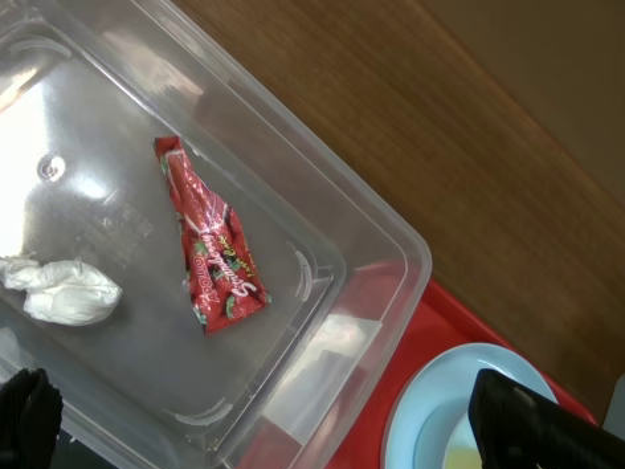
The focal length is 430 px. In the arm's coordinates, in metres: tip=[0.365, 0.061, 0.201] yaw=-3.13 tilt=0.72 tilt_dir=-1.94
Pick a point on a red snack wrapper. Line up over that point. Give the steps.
Red snack wrapper: pixel (228, 292)
Going straight down, the gripper lands at: (166, 349)
Error right in the picture: about 0.038 m
Error up in the picture: about 0.039 m
Picture right, in the arm's axes = (cos(yaw), sin(yaw)) = (cos(-3.13), sin(-3.13)) = (-1.000, -0.012)
Picture up, in the arm's axes = (-sin(yaw), cos(yaw)) = (0.012, -1.000)
Move = error right * picture right + error up * picture up = 0.038 * (-1.000, -0.012) + 0.039 * (0.012, -1.000) = (-0.038, -0.039) m
Target = tip + move = (0.365, 0.061) + (-0.038, -0.039) = (0.327, 0.022) m
Distance to move = sqrt((-0.038)^2 + (-0.039)^2) = 0.054 m
Lined up before the move (within 0.02 m)? 0.054 >= 0.02, so no
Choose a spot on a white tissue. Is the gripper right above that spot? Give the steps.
White tissue: pixel (72, 293)
Going straight down, the gripper lands at: (166, 349)
Error right in the picture: about -0.059 m
Error up in the picture: about 0.032 m
Picture right, in the arm's axes = (cos(yaw), sin(yaw)) = (cos(-3.13), sin(-3.13)) = (-1.000, -0.012)
Picture up, in the arm's axes = (-sin(yaw), cos(yaw)) = (0.012, -1.000)
Move = error right * picture right + error up * picture up = -0.059 * (-1.000, -0.012) + 0.032 * (0.012, -1.000) = (0.059, -0.031) m
Target = tip + move = (0.365, 0.061) + (0.059, -0.031) = (0.424, 0.030) m
Distance to move = sqrt(0.059^2 + (-0.031)^2) = 0.067 m
Lined up (within 0.02 m)? 0.067 >= 0.02, so no
